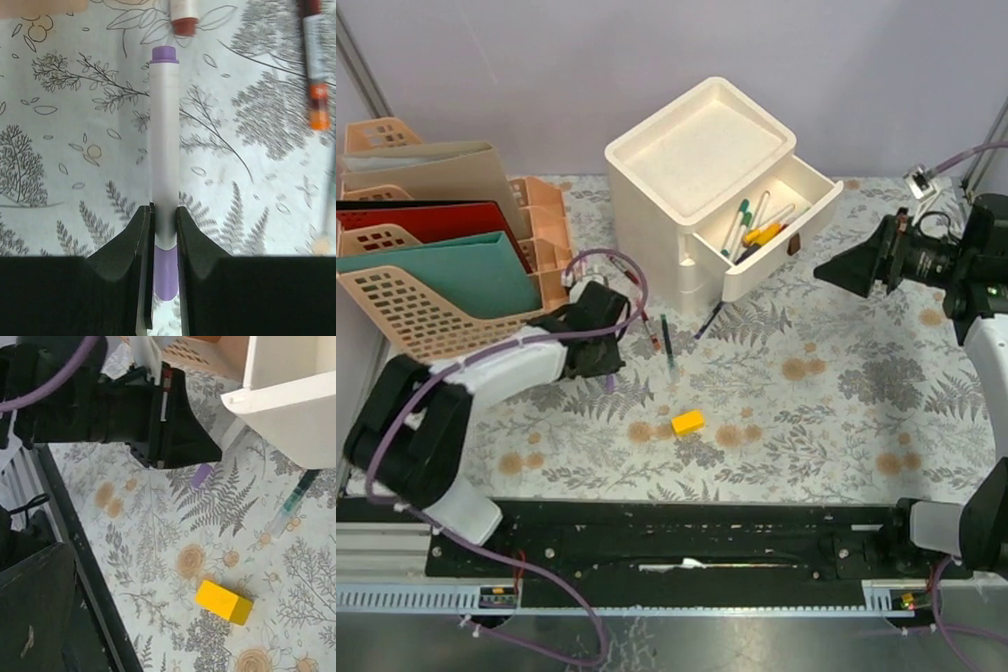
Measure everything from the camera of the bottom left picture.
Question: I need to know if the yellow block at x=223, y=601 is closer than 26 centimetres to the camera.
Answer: Nope

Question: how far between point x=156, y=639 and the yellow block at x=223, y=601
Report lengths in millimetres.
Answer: 113 millimetres

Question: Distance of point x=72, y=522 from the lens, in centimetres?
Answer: 74.9 centimetres

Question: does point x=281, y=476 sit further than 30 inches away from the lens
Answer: Nope

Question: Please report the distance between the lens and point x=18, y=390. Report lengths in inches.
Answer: 15.6 inches

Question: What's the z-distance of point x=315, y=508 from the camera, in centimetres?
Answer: 46.6 centimetres

